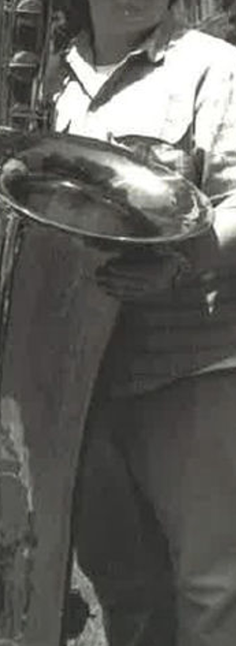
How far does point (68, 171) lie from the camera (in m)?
4.54

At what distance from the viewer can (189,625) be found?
15.5ft

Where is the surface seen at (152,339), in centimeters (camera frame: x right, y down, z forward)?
(7, 3, 469)

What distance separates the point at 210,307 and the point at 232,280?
75 millimetres

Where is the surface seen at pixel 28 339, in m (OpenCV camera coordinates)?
(-0.18, 0.03, 4.58)

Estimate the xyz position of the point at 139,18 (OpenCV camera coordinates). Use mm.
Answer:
(47, -656, 4789)

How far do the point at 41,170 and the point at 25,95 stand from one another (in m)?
0.32

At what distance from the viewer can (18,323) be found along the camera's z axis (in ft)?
15.1

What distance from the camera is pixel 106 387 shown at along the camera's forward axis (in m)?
4.71

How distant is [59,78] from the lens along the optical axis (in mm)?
4982

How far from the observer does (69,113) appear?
193 inches

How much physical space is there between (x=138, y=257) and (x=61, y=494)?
1.72 feet

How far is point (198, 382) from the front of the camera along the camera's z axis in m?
4.66

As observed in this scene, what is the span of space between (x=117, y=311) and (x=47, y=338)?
164 millimetres

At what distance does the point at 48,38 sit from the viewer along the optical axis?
4855 mm

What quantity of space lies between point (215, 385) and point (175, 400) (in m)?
0.10

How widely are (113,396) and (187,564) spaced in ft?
1.26

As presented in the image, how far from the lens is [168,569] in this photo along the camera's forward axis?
193 inches
